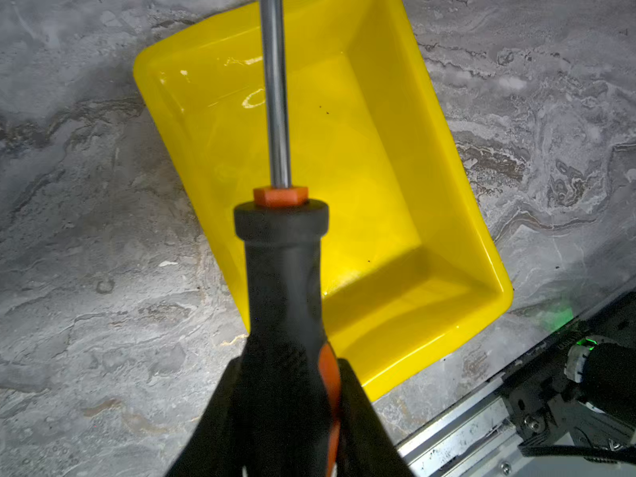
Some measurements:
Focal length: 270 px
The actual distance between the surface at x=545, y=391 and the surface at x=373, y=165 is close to 27.8 centimeters.
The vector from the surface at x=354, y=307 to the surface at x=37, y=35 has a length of 34.3 centimeters.
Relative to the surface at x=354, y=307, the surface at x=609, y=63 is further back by 6.8 centimeters.
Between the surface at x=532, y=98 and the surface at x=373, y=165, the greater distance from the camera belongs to the surface at x=532, y=98.
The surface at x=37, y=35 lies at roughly 19.0 centimeters from the camera.
